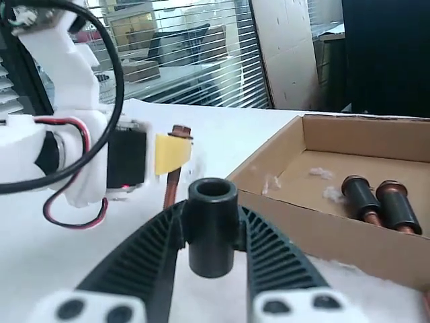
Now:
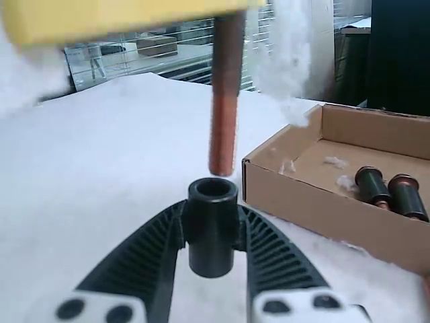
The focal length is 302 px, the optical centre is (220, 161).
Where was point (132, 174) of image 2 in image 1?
[112, 208]
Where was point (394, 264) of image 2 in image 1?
[390, 281]
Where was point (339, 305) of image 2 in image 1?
on the gripper
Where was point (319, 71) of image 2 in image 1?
[302, 79]
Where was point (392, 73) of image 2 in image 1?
[371, 74]
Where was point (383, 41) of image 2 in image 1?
[359, 44]
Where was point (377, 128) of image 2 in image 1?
[360, 133]
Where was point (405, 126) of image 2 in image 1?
[387, 128]
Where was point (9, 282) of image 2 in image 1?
out of view
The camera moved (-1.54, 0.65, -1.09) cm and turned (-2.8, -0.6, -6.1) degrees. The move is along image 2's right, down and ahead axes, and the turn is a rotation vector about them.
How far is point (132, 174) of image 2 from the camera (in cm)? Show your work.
Match in image 1: (112, 208)
Lens distortion: small
With the camera's turn undone = (112, 208) rotated by (2.8, 0.6, 6.1) degrees = (113, 181)
Disparity in x = 113 - 132 = -19 px
Pixels from centre = 113 - 220 = -107 px
Depth = (focal length * move right - pixels from centre * move ahead) / disparity = (302 * (-1.54) - (-107) * (-1.09)) / (-19) = (-465.08 - 116.63) / (-19) = -581.71 / (-19) = 30.6 cm
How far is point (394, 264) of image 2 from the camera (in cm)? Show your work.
Match in image 1: (390, 281)
Lens distortion: small
With the camera's turn undone = (390, 281) rotated by (2.8, 0.6, 6.1) degrees = (378, 282)
Disparity in y = 282 - 264 = 18 px
Pixels from centre = 282 - 161 = 121 px
Depth = (focal length * move down - pixels from centre * move ahead) / disparity = (302 * 0.65 - 121 * (-1.09)) / 18 = (196.3 - (-131.89)) / 18 = 328.19 / 18 = 18.2 cm
